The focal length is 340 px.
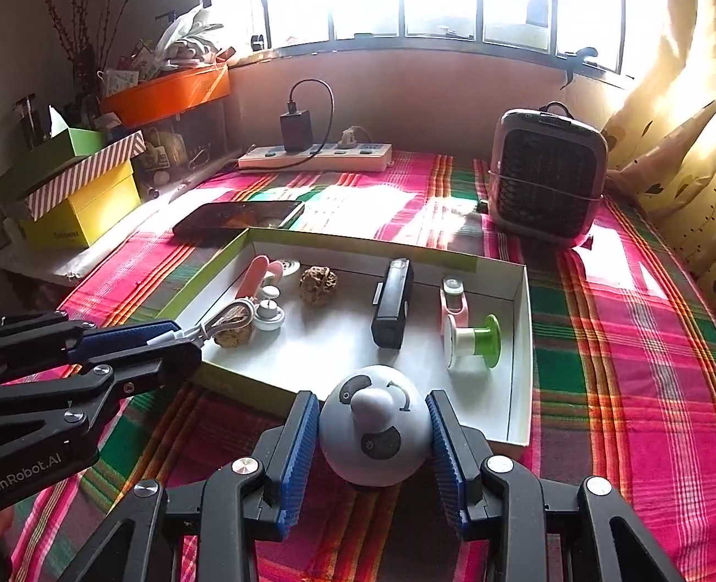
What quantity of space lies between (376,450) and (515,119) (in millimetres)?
316

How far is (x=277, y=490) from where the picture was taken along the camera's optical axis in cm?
7.0

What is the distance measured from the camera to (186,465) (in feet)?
0.540

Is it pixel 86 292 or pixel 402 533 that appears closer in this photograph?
pixel 402 533

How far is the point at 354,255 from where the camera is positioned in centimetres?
28.1

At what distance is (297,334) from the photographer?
241 mm

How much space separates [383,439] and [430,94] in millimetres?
616

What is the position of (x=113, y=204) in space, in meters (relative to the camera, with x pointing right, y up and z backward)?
(-0.409, 0.152, -0.448)

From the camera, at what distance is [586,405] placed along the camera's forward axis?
0.176 m

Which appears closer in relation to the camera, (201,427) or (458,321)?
(201,427)

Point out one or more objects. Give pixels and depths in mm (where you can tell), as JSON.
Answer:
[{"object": "small heater", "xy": [547, 182], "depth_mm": 279}, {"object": "cable", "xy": [214, 321]}, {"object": "charger", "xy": [296, 131], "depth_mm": 512}, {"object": "plaid cloth", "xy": [647, 365], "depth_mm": 191}]

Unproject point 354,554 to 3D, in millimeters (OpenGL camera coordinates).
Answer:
(-3, -125, -127)

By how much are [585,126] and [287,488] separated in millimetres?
355

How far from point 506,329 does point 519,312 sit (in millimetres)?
19

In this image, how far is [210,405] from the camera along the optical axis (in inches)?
7.84

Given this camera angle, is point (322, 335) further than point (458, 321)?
Yes

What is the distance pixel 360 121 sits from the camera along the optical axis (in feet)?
2.001

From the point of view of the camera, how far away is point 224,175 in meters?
0.554
